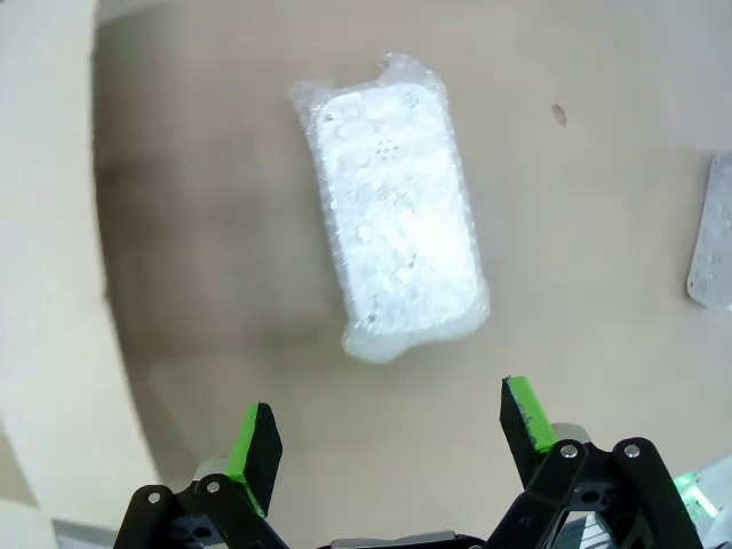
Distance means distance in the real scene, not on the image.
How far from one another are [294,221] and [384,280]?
0.084 meters

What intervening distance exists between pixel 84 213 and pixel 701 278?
1.419ft

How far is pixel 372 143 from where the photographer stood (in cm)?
21.5

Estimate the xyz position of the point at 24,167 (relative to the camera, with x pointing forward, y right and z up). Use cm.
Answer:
(15.6, -17.6, 5.7)

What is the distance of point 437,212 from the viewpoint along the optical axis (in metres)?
0.221

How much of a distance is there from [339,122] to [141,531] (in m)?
0.204

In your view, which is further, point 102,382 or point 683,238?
point 683,238

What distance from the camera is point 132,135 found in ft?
0.853

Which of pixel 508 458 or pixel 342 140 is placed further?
pixel 508 458

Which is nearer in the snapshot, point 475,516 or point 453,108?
point 453,108

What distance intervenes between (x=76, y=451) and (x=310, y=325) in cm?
17.5

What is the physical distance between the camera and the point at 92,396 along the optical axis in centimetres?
17.2

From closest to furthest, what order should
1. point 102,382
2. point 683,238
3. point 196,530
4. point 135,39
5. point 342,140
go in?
point 196,530 < point 102,382 < point 342,140 < point 135,39 < point 683,238

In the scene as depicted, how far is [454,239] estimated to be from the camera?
0.731 ft

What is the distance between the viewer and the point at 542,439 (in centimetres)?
10.3

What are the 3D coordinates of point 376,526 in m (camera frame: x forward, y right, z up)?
(0.309, 0.011, -0.212)

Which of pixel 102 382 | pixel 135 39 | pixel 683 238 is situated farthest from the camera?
pixel 683 238

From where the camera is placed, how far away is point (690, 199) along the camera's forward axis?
10.71 inches

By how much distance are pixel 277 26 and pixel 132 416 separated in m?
0.264

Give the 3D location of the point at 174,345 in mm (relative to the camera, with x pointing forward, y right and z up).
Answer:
(282, -141, -50)

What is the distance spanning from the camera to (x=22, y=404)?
6.85 inches

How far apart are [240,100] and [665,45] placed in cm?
36.2

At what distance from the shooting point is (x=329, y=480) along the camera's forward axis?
30.1cm
